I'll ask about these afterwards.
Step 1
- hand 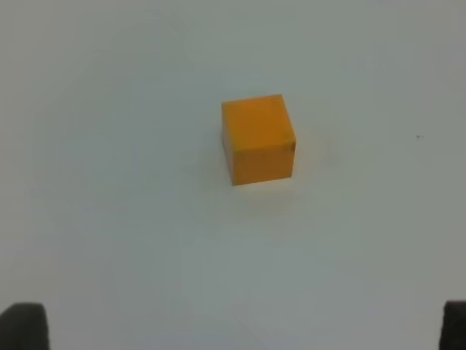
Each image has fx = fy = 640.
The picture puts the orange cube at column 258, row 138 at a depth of 15.8 inches.
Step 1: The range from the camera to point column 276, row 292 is 15.1 inches.
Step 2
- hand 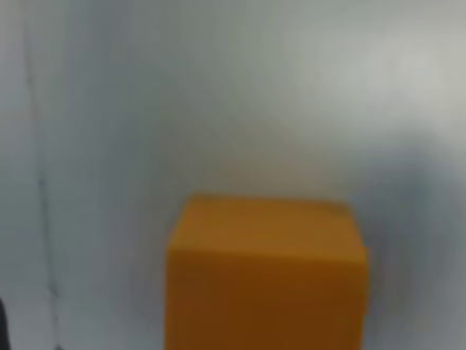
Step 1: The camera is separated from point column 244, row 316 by 14.7 inches.
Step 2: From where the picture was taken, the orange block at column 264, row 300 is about 5.1 inches away.
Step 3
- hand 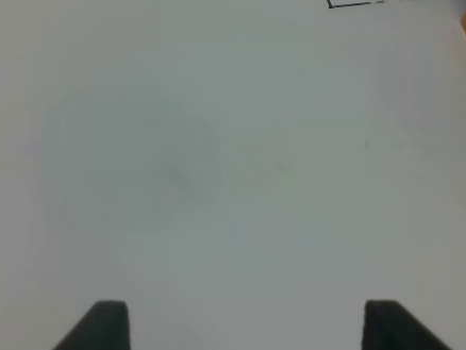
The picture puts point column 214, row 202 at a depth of 16.7 inches.
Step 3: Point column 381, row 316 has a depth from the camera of 4.3 inches.
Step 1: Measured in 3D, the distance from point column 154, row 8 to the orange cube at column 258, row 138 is 7.7 inches.
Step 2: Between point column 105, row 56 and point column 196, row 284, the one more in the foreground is point column 196, row 284.
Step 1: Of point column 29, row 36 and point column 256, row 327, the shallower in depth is point column 256, row 327.
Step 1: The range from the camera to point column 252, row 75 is 19.3 inches.
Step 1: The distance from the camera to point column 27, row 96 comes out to 18.8 inches.
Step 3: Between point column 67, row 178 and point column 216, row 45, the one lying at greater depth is point column 216, row 45.
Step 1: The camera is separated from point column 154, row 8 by 21.1 inches.
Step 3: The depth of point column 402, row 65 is 20.1 inches.
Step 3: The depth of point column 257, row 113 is 18.6 inches.
